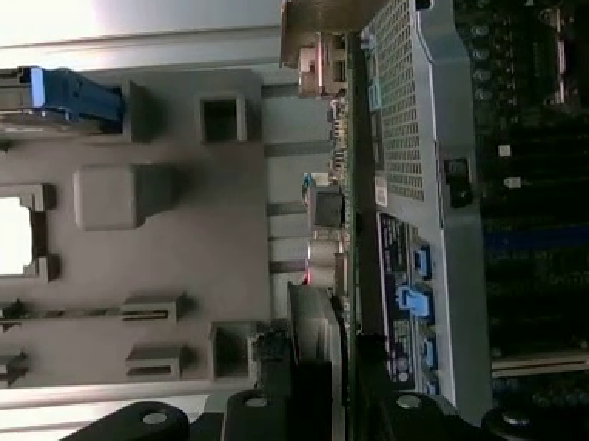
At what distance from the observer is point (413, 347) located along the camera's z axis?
0.409m

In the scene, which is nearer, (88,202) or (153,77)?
(88,202)

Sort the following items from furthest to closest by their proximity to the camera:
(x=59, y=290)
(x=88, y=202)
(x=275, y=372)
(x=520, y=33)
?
1. (x=59, y=290)
2. (x=520, y=33)
3. (x=88, y=202)
4. (x=275, y=372)

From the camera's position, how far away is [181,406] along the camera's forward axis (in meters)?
0.430

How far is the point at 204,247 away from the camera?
16.14 inches

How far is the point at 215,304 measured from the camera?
0.414 m

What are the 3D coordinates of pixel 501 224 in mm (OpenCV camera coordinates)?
(136, 2, 400)

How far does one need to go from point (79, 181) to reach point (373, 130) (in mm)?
195

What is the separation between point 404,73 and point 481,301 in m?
0.111

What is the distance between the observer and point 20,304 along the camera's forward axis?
1.335ft

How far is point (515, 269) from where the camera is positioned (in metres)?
0.403

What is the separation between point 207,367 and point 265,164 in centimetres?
14.2

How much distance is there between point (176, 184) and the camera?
1.332ft

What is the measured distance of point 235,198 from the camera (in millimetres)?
408

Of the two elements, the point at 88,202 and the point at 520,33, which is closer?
the point at 88,202

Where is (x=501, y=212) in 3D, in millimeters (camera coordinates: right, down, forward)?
(135, -6, 398)

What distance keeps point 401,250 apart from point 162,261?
15.9cm
